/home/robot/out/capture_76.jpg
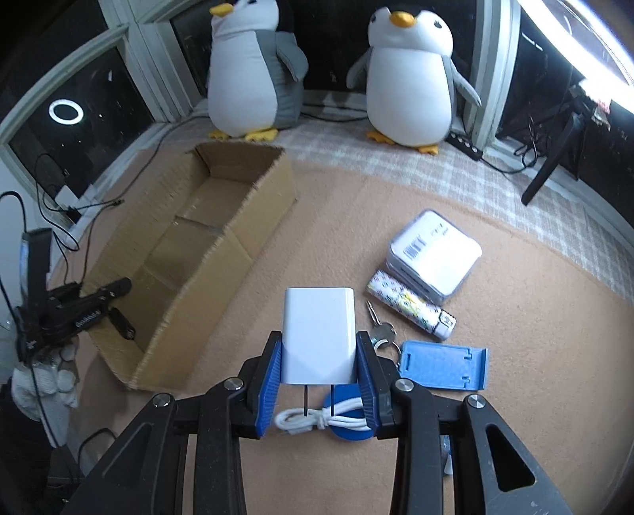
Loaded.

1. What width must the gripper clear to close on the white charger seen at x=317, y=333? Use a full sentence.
The width across the white charger seen at x=317, y=333 works out to 3.2 centimeters.
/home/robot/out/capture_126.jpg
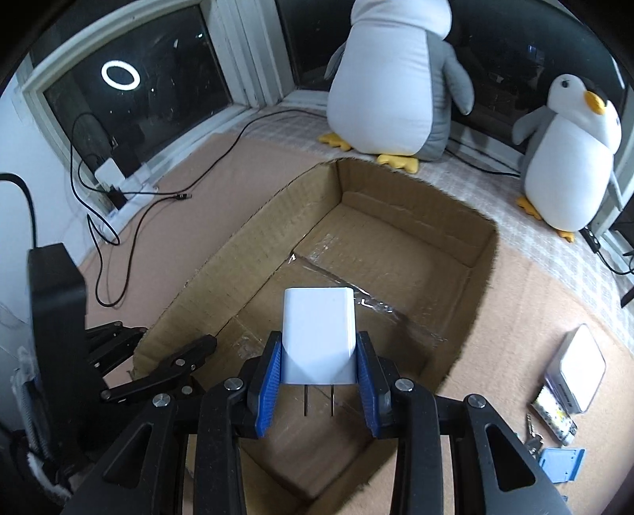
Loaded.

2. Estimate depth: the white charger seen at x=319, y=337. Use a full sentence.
The scene depth at the white charger seen at x=319, y=337 is 10.6 centimeters.
